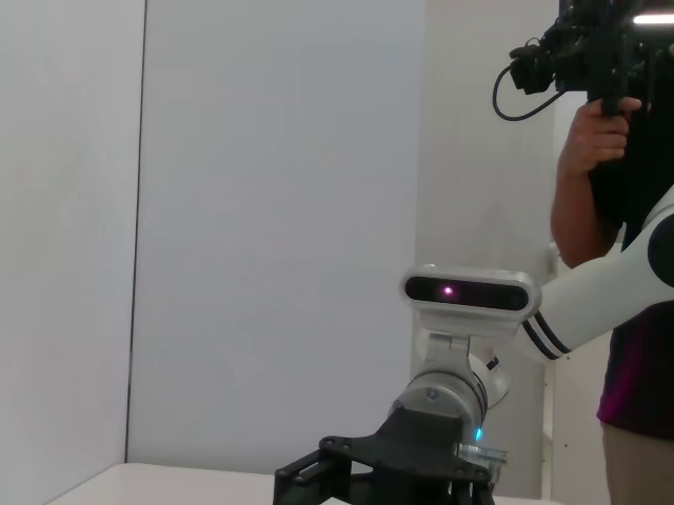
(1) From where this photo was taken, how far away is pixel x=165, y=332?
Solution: around 0.853 m
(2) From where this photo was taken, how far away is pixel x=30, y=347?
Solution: around 0.638 m
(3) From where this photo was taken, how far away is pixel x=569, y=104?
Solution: around 1.557 m
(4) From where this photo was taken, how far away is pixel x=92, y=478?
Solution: around 0.779 m
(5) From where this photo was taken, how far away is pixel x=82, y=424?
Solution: around 0.744 m
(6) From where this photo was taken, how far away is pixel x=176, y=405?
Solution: around 0.857 m
